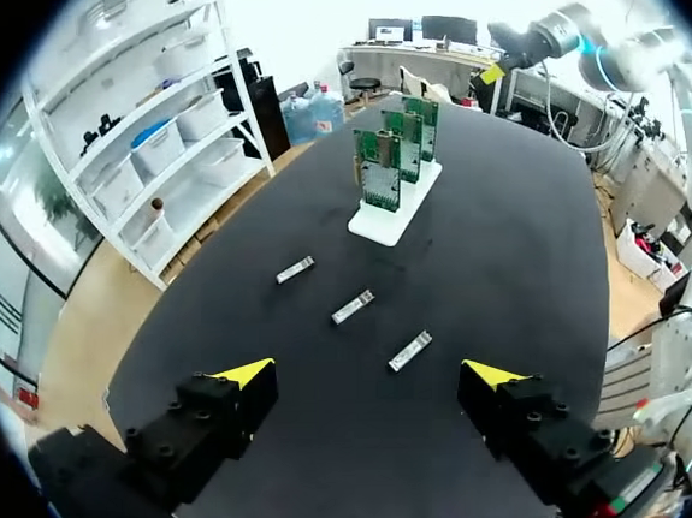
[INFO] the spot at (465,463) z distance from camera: 0.178 meters
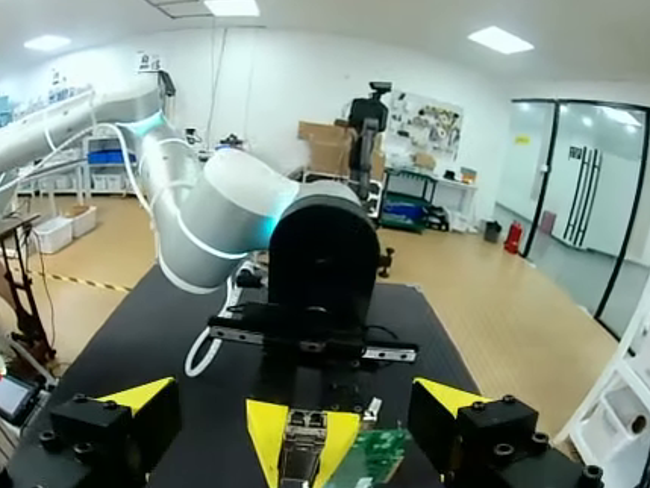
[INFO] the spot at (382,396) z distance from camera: 0.446 meters
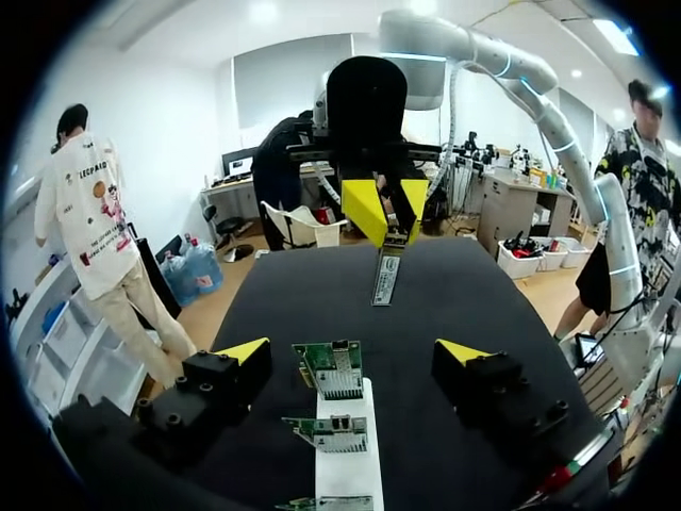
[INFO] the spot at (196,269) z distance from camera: 1.593 meters
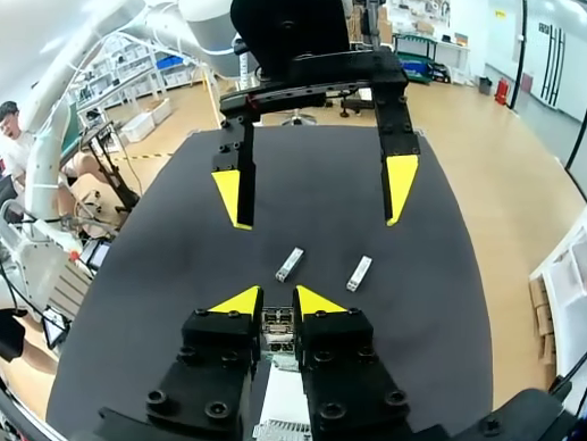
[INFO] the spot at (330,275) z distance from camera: 0.332 meters
